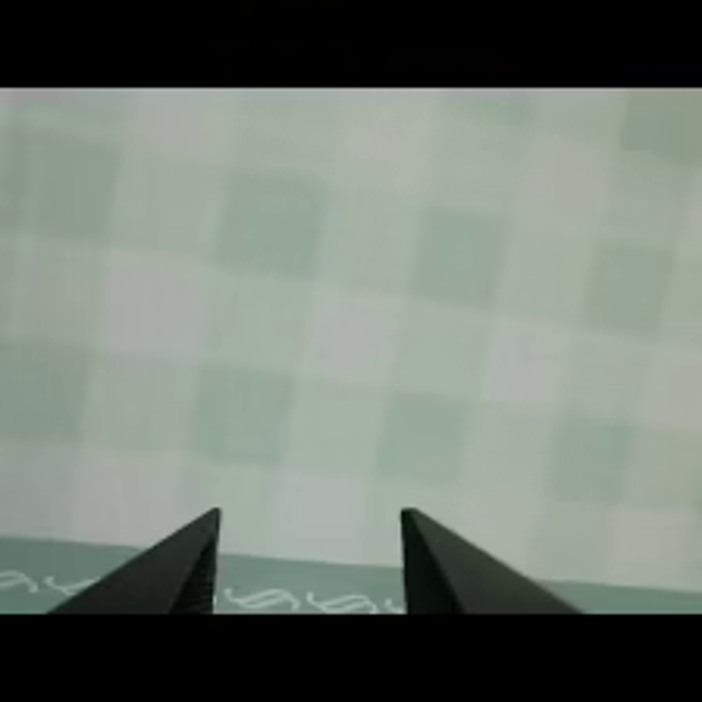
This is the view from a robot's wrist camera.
### distance camera point <568, 412>
Round it.
Approx. 33 cm

### i need the depth for point <418, 405>
Round it.
Approx. 31 cm

### How far is point <568, 412> located from point <459, 130>? Round it.
Approx. 13 cm

